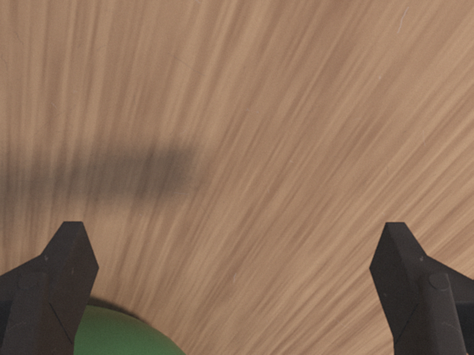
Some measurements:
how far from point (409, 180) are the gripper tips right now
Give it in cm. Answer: 10.3 centimeters
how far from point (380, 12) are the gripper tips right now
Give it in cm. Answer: 9.4 centimeters
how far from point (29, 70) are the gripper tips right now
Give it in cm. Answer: 10.6 centimeters
